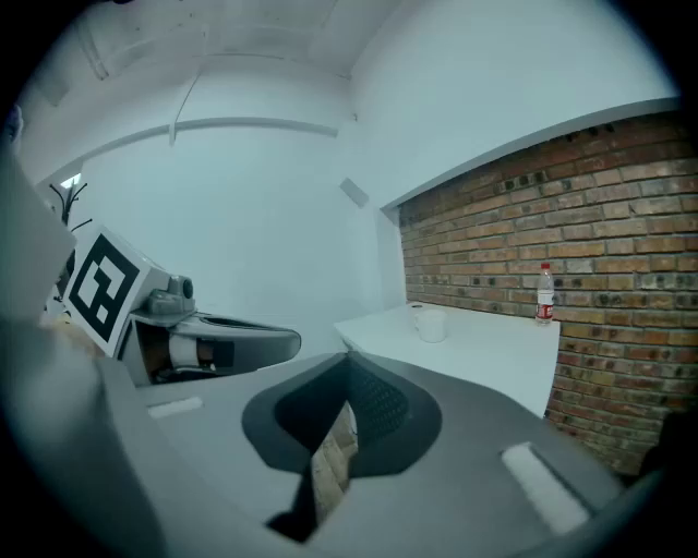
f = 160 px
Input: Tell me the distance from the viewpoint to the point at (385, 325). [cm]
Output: Estimated at 72.3 centimetres.
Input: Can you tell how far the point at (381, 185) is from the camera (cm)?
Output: Close to 100.4 centimetres.
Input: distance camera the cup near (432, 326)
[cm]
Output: Looks like 48.5 centimetres.
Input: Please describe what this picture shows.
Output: The picture is a wide-angle view from a grey gripper in a room with pale walls and a section of exposed brick, showing a white table with a few items on it and a second grey device bearing a black-and-white square marker.
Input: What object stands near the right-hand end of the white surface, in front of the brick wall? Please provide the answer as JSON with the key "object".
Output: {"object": "bottle"}
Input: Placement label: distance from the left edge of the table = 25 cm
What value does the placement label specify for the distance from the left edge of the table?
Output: The placement label specifies 25 cm.
